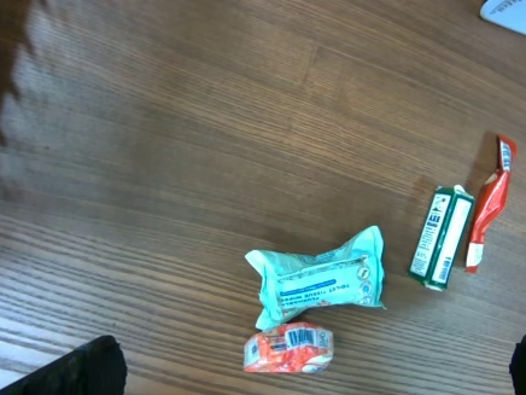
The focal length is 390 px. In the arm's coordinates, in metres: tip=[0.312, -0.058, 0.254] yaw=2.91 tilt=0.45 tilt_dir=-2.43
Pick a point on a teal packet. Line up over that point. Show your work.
Teal packet: at (334, 278)
Going straight down, the gripper lands at: (238, 226)
Offset right in the image: about 0.077 m
Offset up in the image: about -0.042 m
Image right, in the arm's axes = (cos(yaw), sin(yaw)) = (cos(2.91), sin(2.91)) = (-0.973, 0.230)
Image up, in the arm's axes = (-sin(yaw), cos(yaw)) = (-0.230, -0.973)
Move = offset right * image right + offset up * image up = 0.077 * (-0.973, 0.230) + (-0.042) * (-0.230, -0.973) = (-0.065, 0.059) m
New position = tip + move = (0.312, -0.058) + (-0.065, 0.059) = (0.247, 0.001) m
Distance to move = sqrt((-0.065)^2 + 0.059^2) = 0.088 m
Lined up already (within 0.02 m)? 0.088 >= 0.02, so no
